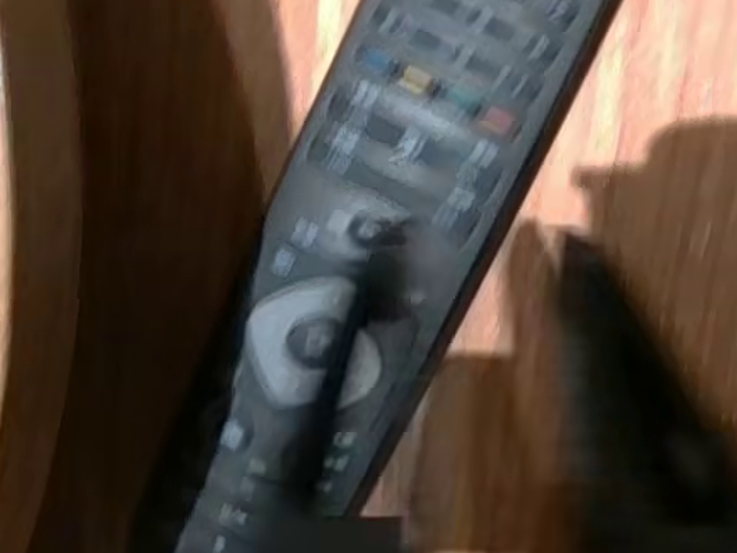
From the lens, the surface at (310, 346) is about twenty centimetres away.
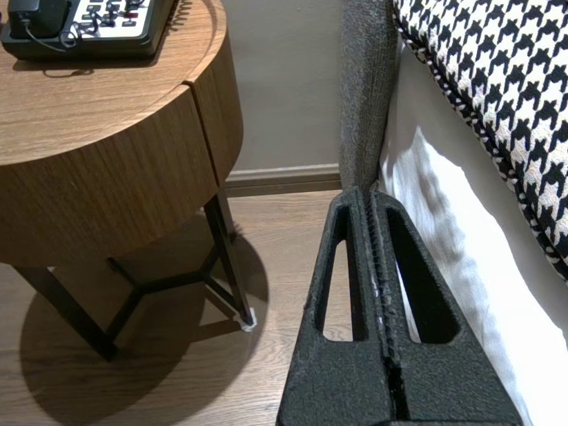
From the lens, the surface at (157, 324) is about ninety-four centimetres away.
